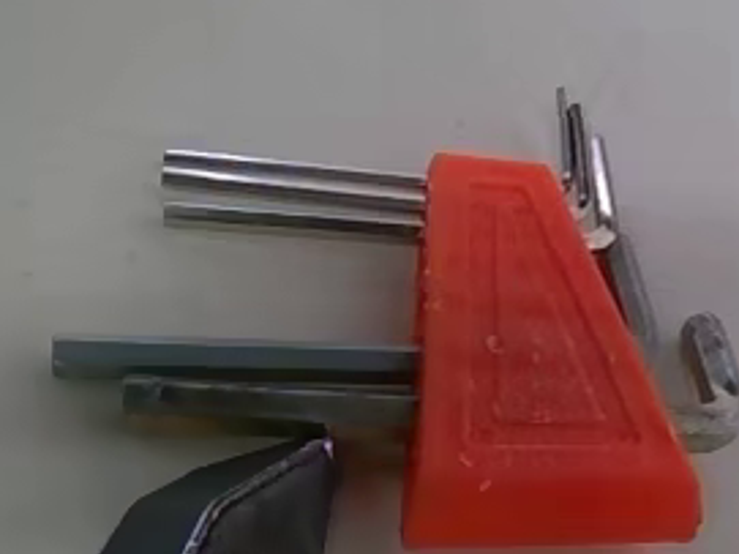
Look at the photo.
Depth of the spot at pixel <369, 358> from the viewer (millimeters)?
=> About 115 millimeters.
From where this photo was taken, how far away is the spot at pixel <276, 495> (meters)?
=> About 0.087 meters.
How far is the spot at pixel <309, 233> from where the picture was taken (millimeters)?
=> About 129 millimeters.
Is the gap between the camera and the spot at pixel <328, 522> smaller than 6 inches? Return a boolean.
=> True
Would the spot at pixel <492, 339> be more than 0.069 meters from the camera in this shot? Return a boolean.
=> True
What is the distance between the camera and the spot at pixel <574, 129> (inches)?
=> About 5.8 inches.
